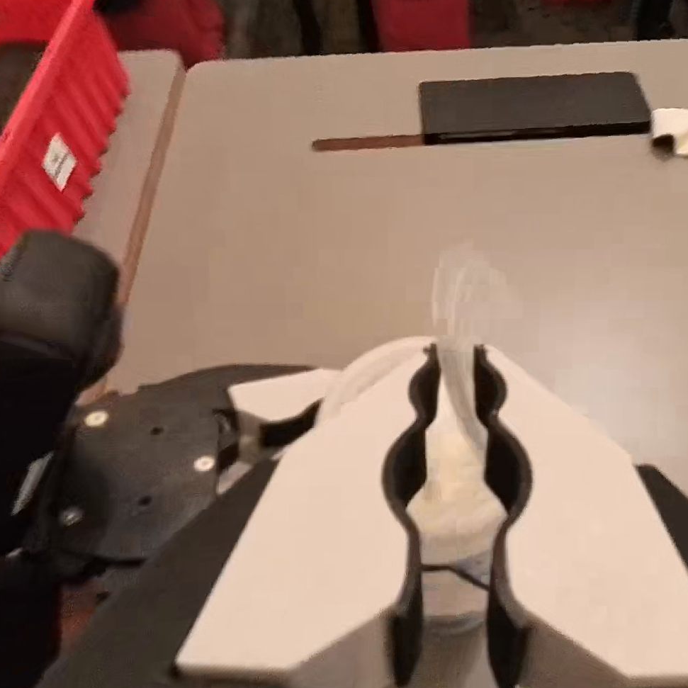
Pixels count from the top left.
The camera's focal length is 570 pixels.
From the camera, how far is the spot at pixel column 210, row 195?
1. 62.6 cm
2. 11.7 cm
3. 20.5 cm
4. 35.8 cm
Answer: 1.
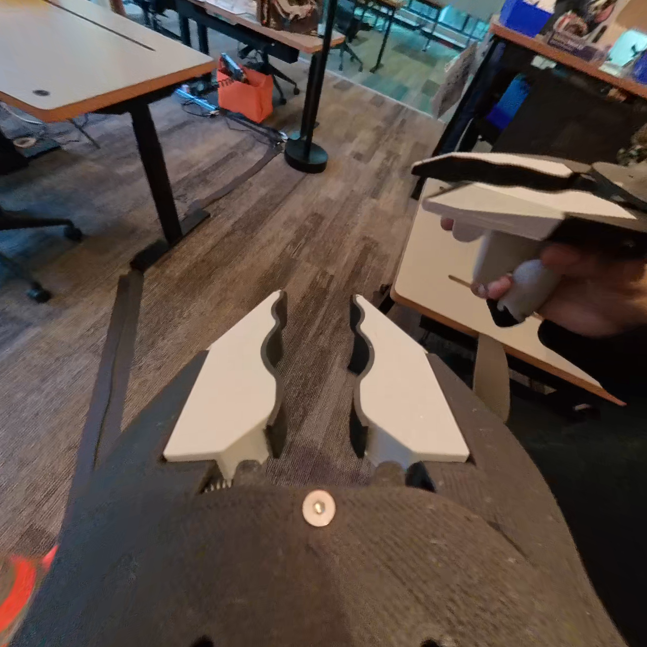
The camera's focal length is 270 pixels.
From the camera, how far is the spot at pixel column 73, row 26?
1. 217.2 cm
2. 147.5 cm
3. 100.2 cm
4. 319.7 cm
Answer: 3.
